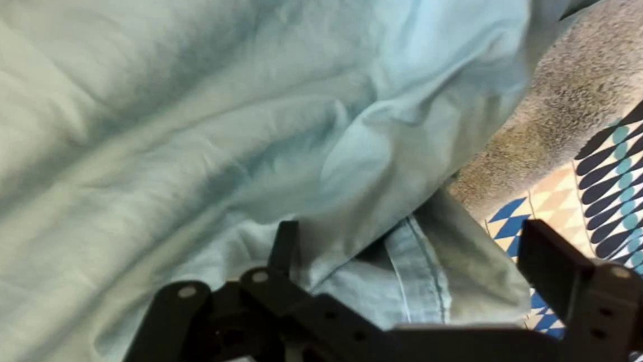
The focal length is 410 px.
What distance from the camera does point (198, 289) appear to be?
10.9cm

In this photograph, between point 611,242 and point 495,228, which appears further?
point 611,242

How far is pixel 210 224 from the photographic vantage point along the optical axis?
0.611ft

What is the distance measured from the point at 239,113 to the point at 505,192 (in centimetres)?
21.3

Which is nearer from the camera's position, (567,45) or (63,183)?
(63,183)

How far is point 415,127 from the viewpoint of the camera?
17.4 centimetres

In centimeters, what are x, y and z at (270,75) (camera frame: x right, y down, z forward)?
(-2.3, -4.7, 18.3)

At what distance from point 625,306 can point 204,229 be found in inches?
6.08

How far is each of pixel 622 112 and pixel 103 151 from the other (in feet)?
0.985

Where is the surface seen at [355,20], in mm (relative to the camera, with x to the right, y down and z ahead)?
(15, -72, 183)

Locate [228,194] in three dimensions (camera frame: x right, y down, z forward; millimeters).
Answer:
(-42, 6, 187)

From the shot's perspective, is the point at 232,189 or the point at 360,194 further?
the point at 232,189

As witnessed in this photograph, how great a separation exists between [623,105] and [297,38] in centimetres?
21.9

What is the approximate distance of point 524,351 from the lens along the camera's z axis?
0.087m

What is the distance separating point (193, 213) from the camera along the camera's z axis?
184 millimetres

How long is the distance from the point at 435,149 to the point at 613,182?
1.046 feet

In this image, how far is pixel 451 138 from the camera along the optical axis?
6.82 inches

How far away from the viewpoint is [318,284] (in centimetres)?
16.6

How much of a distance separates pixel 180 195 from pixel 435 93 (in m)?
0.118

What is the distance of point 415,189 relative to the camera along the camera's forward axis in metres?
0.171

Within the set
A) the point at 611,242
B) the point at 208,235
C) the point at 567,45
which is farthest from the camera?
the point at 611,242

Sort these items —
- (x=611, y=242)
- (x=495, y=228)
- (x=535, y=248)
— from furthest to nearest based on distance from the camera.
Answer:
(x=611, y=242) → (x=495, y=228) → (x=535, y=248)

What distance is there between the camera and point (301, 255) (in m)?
0.160
